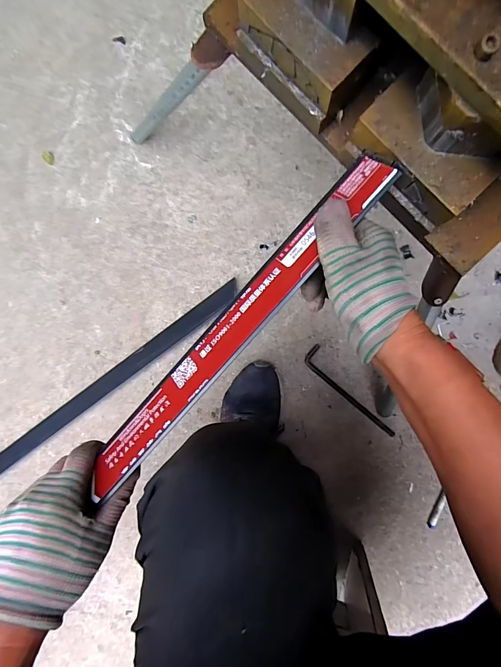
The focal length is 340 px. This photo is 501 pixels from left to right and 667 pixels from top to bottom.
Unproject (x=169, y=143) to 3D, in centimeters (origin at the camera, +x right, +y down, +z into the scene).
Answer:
(-15.8, -37.1, 67.1)

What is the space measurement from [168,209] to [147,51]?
31.2 cm

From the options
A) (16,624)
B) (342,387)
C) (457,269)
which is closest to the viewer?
(16,624)

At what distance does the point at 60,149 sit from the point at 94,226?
172mm

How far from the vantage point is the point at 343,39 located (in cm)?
26.6

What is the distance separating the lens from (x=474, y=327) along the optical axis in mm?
633

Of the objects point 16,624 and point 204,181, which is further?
point 204,181

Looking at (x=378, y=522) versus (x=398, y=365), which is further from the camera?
(x=378, y=522)

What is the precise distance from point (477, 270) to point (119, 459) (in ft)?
2.180

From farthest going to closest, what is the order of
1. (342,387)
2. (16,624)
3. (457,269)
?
(342,387) > (457,269) > (16,624)

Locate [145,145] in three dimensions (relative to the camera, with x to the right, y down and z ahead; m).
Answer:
(-0.205, -0.368, 0.672)

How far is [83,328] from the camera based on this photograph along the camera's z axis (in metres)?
0.694

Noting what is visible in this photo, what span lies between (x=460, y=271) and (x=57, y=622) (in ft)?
1.506

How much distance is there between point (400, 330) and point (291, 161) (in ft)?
1.675

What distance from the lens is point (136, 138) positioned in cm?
66.4

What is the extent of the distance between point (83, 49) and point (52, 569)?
0.880 metres

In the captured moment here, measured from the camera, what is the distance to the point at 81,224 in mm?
688

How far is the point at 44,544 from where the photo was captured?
0.884 feet

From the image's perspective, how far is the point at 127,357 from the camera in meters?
0.686

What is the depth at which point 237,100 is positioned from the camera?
2.157 feet

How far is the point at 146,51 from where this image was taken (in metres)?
0.674

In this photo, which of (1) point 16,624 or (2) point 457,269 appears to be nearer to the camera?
(1) point 16,624

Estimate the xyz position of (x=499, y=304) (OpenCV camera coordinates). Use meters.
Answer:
(0.458, -0.054, 0.632)
